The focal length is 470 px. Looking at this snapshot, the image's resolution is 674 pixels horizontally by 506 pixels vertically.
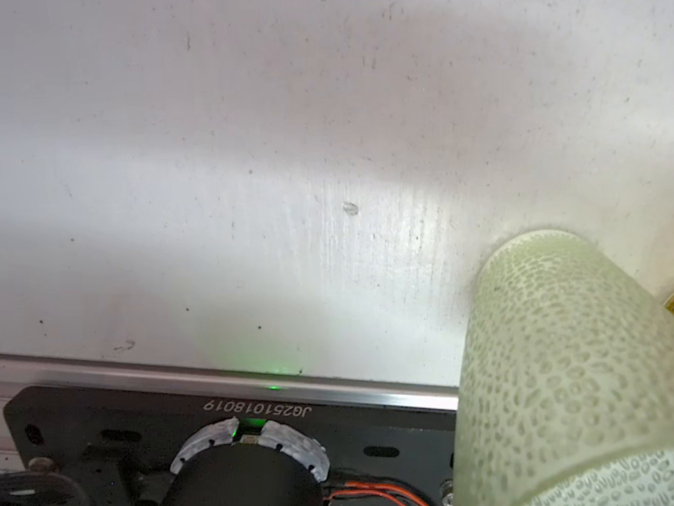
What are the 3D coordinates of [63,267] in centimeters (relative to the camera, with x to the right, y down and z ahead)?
(-9.7, 0.7, 21.1)

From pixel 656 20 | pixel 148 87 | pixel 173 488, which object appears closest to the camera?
pixel 656 20

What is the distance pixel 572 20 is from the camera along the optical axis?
0.140 m

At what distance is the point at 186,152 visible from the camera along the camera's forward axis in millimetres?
183

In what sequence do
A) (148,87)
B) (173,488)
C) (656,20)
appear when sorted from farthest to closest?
(173,488) → (148,87) → (656,20)

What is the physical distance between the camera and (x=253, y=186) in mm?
183

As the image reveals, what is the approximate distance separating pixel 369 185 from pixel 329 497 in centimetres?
14.2

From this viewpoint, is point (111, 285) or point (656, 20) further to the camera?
point (111, 285)

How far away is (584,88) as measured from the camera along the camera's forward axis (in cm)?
14.6

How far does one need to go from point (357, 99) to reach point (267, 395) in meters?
0.124

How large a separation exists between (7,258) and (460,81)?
6.93 inches

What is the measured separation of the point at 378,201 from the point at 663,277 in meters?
0.117

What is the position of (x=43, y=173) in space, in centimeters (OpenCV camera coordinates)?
(-9.4, -2.3, 19.7)

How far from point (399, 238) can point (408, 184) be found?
0.020 meters

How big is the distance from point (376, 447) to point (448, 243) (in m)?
0.096

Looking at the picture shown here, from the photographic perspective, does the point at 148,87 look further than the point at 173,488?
No

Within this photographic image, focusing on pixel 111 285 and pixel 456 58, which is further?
pixel 111 285

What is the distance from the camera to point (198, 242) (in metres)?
0.196

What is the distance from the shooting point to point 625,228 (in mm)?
159

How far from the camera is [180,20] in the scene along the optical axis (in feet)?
0.548

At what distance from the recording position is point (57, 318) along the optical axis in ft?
0.726

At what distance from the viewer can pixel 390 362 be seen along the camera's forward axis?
20.2cm

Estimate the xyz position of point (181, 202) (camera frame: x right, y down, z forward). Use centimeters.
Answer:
(-5.1, -1.6, 19.1)
